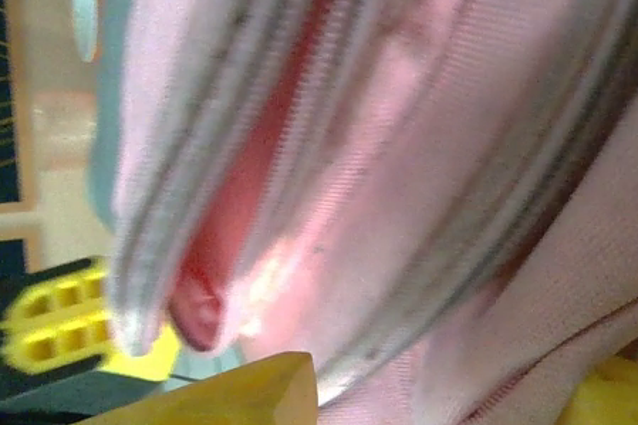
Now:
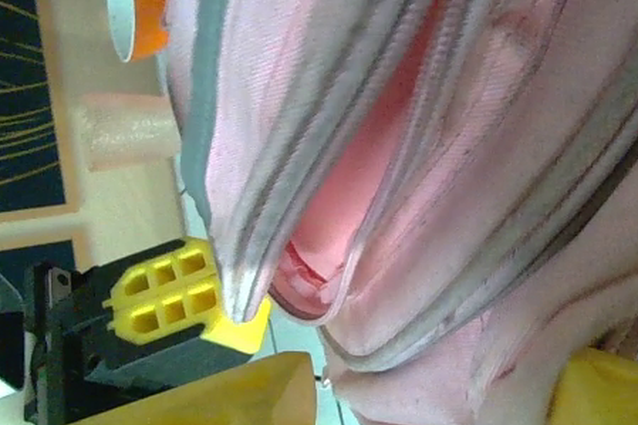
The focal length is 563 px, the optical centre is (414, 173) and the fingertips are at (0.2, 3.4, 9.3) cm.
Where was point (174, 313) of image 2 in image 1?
[75, 340]
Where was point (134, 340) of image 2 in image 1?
[27, 369]
